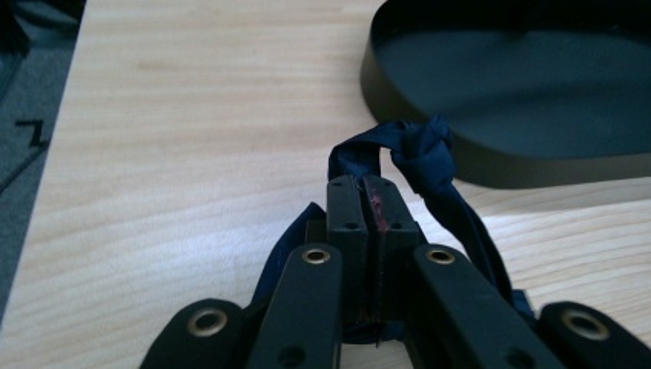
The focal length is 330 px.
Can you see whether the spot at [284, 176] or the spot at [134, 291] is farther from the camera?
spot at [284, 176]
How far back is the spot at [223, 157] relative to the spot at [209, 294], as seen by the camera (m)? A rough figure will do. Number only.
0.04
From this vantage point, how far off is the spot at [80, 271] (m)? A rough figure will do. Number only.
0.13
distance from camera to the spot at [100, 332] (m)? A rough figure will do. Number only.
0.12
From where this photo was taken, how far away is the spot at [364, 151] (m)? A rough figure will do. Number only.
0.12
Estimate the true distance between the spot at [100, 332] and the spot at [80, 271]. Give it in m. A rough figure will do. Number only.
0.03
